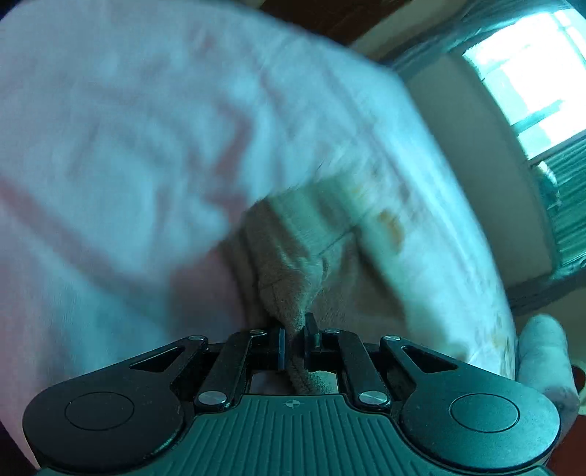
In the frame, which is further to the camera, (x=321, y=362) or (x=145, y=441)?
(x=321, y=362)

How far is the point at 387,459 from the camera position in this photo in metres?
0.04

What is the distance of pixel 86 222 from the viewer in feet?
0.32

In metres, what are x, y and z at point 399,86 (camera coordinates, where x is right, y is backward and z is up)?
(0.452, -0.938, 0.705)

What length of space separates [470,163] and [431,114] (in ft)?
1.20

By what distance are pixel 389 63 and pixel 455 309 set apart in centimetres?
140.6

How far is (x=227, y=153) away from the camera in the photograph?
0.18m

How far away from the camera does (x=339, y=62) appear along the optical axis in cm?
46.3

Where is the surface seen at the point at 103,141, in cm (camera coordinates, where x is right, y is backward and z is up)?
(-10.1, -11.2, 6.0)

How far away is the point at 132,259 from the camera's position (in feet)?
0.36

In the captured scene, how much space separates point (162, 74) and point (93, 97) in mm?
64

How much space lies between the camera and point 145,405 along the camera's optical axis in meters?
0.05

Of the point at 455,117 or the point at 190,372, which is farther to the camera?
the point at 455,117

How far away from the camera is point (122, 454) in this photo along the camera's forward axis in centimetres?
3.5

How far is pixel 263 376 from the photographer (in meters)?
0.13

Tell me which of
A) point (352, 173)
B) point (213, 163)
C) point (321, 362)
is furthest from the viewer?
point (352, 173)

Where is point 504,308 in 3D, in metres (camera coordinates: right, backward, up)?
(0.930, -0.913, -0.243)

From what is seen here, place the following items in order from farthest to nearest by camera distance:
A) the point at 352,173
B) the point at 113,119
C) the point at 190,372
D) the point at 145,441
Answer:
the point at 352,173 > the point at 113,119 > the point at 190,372 > the point at 145,441

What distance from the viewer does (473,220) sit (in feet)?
3.05

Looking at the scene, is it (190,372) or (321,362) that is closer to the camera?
(190,372)

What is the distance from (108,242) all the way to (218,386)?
0.272 ft

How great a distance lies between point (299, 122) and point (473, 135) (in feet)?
4.99

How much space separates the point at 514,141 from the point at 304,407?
1814 mm
